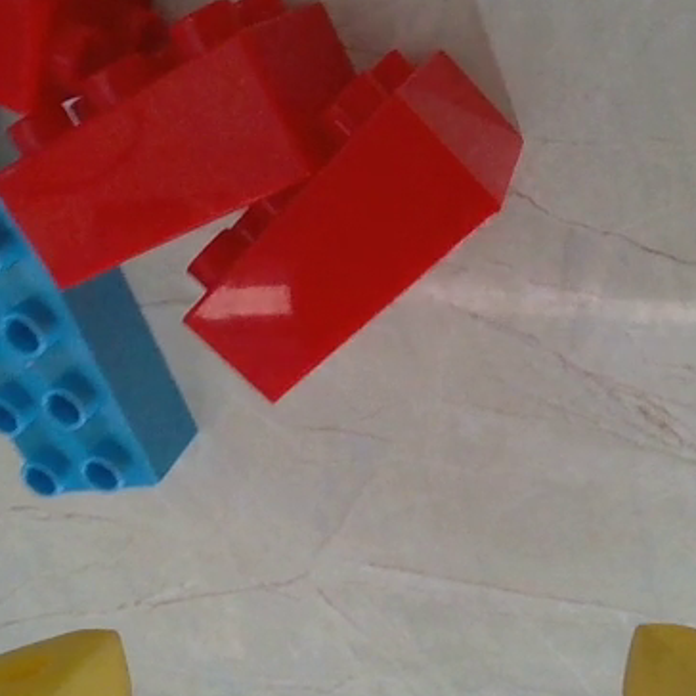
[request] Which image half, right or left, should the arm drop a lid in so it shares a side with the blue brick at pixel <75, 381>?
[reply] left
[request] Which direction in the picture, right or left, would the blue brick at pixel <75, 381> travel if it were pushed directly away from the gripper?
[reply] left
